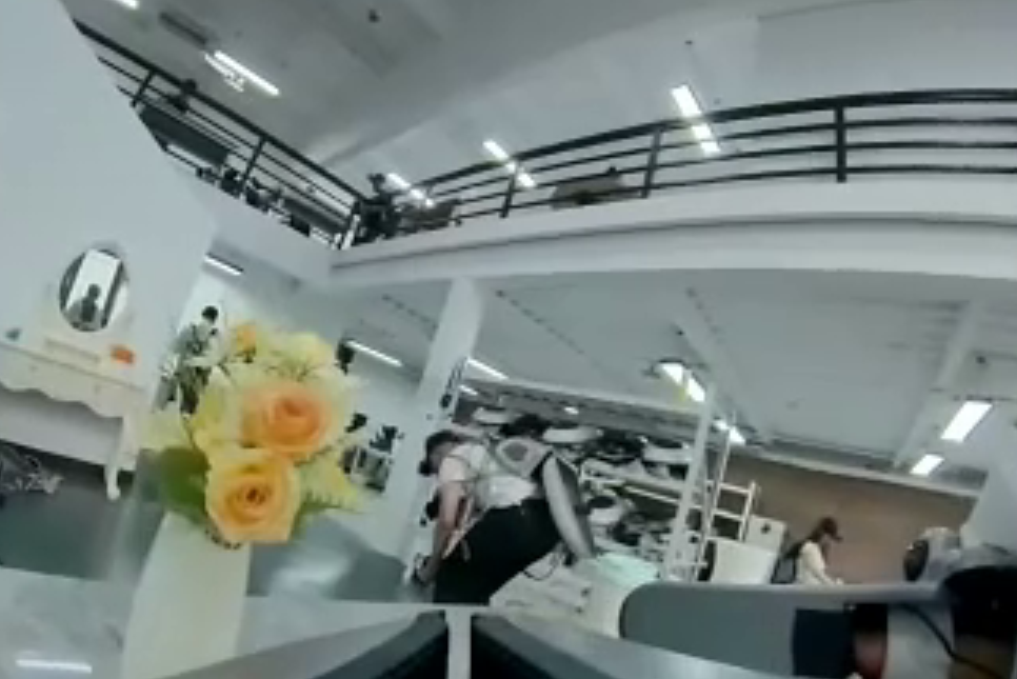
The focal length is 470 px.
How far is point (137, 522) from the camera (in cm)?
254.6
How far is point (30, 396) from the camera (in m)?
2.43
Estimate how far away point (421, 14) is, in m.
5.51
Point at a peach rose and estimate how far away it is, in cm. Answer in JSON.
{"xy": [251, 487], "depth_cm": 19.0}
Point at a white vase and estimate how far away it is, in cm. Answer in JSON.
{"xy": [187, 595], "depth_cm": 26.2}
